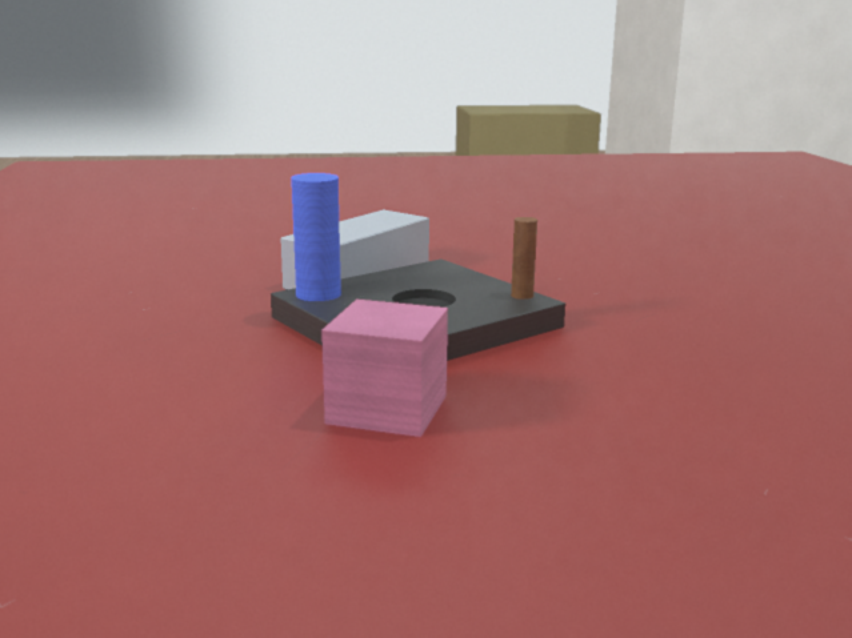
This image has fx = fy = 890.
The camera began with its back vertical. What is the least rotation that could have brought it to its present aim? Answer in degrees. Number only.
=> 19
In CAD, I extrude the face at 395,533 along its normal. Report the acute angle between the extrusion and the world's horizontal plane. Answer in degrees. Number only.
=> 90
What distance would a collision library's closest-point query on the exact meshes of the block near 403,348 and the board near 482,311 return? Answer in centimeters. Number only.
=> 1.0
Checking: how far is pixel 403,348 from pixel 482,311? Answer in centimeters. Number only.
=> 12.8
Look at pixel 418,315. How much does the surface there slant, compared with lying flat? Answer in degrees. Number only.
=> 0
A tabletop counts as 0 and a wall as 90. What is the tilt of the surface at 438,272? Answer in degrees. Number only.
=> 0
